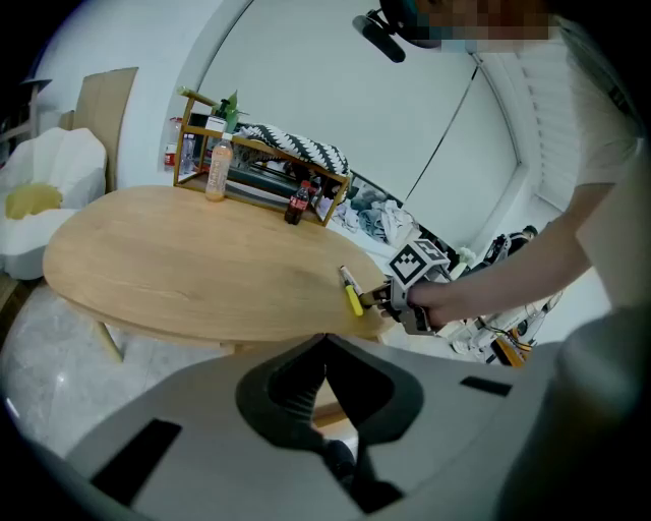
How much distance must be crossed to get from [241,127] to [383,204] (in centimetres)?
115.7

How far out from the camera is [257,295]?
257 millimetres

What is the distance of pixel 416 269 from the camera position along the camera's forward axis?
227 millimetres

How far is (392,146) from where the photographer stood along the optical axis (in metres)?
0.932

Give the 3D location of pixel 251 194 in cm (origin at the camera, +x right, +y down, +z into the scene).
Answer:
(-39.3, -35.5, 73.2)

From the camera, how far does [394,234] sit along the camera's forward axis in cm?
118.5

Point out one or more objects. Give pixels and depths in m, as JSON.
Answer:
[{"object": "orange bottle", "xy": [216, 169], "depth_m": 0.374}]

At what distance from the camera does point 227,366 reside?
0.060m

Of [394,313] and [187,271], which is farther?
[394,313]

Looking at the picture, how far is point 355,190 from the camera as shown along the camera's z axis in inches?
56.68

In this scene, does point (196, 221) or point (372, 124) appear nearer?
point (196, 221)

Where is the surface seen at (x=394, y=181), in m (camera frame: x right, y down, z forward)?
(0.559, -0.659, 1.119)

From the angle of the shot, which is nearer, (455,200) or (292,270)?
(292,270)

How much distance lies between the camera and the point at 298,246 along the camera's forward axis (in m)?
0.454

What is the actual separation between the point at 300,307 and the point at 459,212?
84.58 inches

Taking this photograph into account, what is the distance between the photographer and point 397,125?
838mm

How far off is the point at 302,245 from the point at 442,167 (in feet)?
5.111

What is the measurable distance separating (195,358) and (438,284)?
0.480 metres
